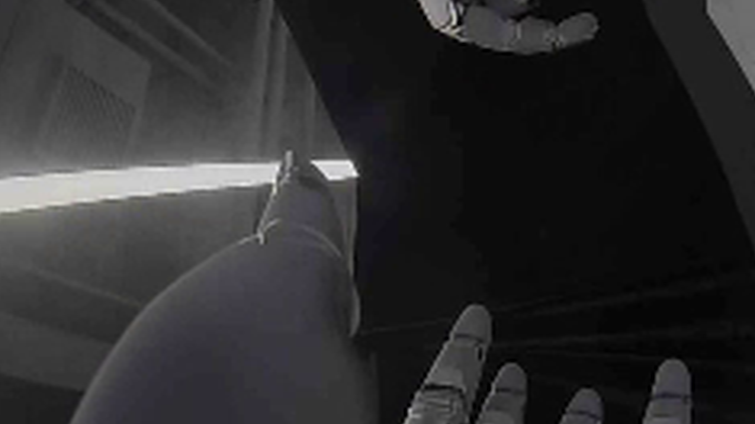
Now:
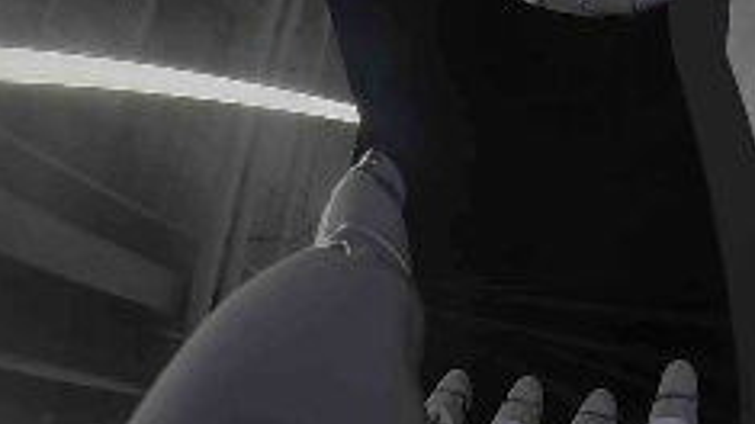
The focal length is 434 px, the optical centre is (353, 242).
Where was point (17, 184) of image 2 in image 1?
[31, 310]
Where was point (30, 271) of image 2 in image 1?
[55, 392]
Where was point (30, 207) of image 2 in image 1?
[47, 329]
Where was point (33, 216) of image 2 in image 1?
[51, 338]
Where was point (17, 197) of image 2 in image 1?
[33, 322]
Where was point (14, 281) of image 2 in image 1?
[40, 405]
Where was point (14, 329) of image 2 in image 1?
out of view
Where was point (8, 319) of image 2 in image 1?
out of view
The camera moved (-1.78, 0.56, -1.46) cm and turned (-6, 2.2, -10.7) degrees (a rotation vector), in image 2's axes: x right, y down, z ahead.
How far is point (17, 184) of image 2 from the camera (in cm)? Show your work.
Same point in image 1: (31, 310)
Lens distortion: too large to triangulate
Estimated depth: about 196.7 cm
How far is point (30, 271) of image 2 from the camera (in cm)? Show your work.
Same point in image 1: (55, 392)
Lens distortion: too large to triangulate
Estimated depth: about 210.8 cm
